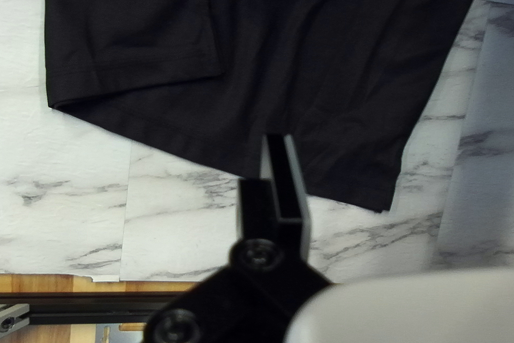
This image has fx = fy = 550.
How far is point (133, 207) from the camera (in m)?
0.468
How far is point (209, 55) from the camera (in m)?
0.446
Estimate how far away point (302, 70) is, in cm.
46.7
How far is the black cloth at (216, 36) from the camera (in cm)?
46.5
